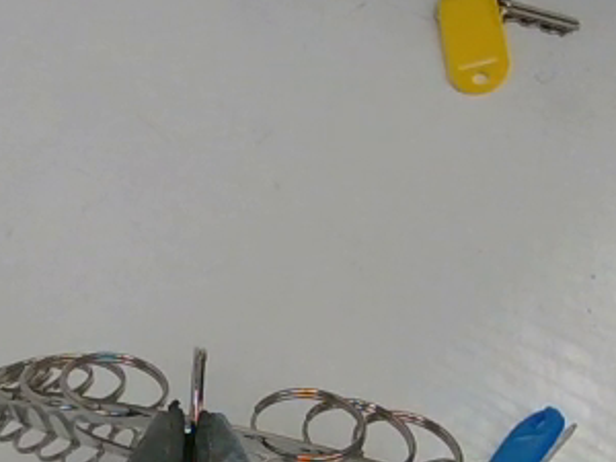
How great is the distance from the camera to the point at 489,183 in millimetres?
308

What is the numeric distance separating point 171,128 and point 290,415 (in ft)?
0.445

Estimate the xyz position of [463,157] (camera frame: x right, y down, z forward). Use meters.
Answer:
(0.056, -0.026, 0.315)

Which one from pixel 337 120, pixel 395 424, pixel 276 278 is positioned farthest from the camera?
pixel 337 120

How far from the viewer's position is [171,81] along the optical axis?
0.356m

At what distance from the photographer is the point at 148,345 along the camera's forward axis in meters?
0.308

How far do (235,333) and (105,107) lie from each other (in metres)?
0.125

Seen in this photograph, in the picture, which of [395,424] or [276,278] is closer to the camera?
[395,424]

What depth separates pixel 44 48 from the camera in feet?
1.246

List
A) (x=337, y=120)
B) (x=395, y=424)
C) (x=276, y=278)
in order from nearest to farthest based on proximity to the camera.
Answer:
(x=395, y=424) < (x=276, y=278) < (x=337, y=120)

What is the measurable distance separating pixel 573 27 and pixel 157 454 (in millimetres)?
266

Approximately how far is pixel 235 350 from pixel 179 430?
0.174 m

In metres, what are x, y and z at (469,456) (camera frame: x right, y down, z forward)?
(0.053, 0.075, 0.270)

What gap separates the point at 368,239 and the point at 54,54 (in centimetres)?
17.8

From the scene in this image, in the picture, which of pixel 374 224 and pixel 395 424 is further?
pixel 374 224

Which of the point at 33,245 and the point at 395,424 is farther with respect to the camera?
the point at 33,245

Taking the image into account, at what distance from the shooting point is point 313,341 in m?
0.296

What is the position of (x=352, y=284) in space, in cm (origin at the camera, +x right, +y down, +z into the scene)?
(1.6, 2.0, 30.3)

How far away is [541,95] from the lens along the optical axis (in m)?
0.318

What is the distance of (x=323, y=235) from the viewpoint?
31.3 centimetres

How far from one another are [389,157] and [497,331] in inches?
3.14

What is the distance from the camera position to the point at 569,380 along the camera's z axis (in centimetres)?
27.4

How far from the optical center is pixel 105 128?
35.4 centimetres
